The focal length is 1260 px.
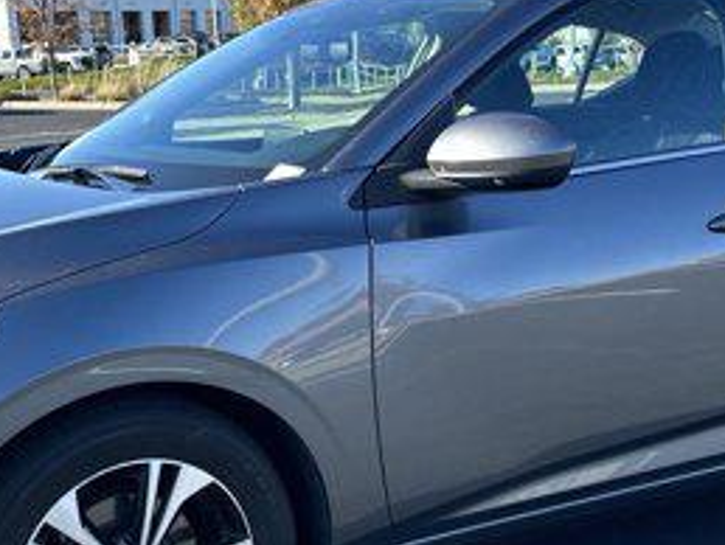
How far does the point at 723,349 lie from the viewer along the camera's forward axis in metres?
3.24

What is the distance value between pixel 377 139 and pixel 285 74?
0.80 meters

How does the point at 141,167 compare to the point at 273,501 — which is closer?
the point at 273,501

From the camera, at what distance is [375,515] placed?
2.81 metres

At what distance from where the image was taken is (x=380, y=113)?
2.92 m

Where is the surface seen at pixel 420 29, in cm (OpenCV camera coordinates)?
(14, -61, 328)

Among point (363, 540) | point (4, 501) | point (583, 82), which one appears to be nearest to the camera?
point (4, 501)

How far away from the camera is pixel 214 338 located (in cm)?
254

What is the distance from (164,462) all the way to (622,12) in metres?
1.69

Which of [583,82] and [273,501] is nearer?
[273,501]

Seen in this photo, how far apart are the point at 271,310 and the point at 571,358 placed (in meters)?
0.79

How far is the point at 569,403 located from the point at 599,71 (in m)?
0.90

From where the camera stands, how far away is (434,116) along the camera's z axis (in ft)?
9.59

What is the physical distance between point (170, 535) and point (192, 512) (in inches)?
2.8

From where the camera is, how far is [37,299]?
2408 millimetres

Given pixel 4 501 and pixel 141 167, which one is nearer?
pixel 4 501

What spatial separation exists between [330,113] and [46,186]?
2.33ft

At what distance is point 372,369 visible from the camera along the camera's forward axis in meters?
2.72

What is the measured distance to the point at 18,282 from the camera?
95.8 inches

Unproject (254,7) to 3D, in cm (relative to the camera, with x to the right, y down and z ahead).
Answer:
(-179, -434, 2106)

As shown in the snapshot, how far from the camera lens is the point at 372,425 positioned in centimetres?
274

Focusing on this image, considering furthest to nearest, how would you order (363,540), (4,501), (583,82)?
(583,82)
(363,540)
(4,501)

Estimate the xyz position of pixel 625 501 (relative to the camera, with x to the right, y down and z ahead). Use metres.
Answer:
(0.66, 0.58, 3.19)
